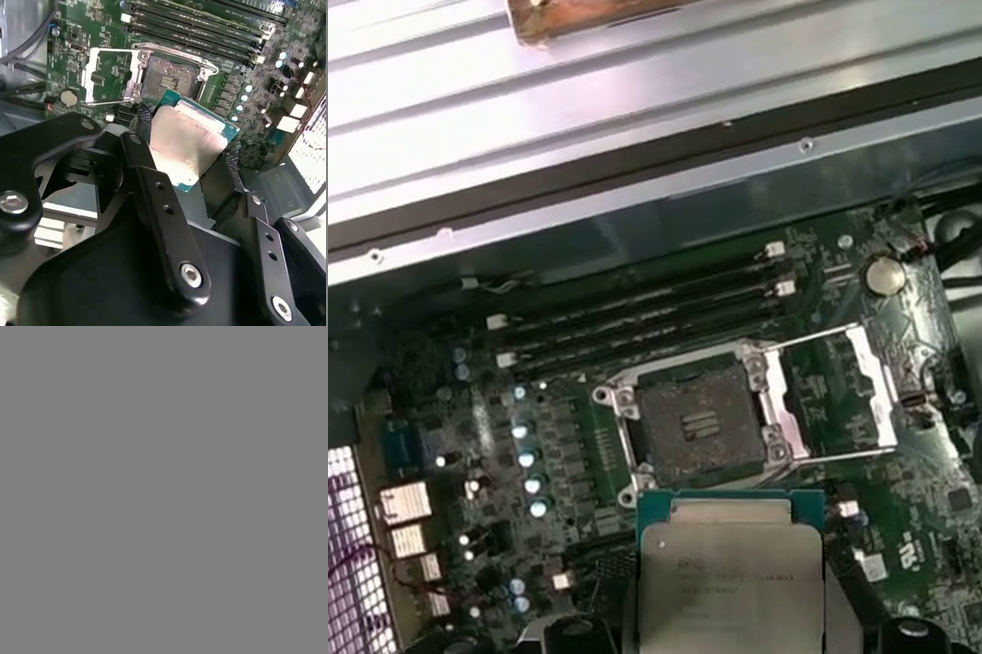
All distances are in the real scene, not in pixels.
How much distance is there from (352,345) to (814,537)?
222mm

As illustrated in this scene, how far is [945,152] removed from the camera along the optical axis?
0.276 meters

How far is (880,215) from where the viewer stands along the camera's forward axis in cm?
34.2

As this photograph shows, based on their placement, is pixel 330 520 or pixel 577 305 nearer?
pixel 330 520

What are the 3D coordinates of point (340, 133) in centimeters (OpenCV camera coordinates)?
(-18.3, -11.3, 38.7)

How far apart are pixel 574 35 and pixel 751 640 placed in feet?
1.124

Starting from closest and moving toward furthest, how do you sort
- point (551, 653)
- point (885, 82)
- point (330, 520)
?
point (551, 653)
point (885, 82)
point (330, 520)

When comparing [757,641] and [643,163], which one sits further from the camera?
[643,163]

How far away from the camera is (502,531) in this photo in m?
0.348

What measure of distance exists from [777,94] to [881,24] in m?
0.074

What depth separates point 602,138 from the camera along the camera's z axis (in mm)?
376

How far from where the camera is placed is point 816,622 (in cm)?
14.8

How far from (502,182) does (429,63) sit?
22.9cm

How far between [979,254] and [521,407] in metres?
0.265

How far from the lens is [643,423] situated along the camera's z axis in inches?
13.52

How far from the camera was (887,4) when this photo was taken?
36.8 centimetres

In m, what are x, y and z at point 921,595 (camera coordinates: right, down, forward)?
(0.138, 0.139, 0.331)

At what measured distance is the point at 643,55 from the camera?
37.8 cm

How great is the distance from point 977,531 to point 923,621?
0.258 m

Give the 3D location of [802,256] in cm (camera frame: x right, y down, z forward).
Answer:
(7.8, -3.8, 34.5)

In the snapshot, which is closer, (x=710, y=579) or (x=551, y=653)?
(x=551, y=653)

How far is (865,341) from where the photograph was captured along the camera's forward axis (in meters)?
0.294

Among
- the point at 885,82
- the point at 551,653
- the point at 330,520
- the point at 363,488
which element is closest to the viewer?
the point at 551,653
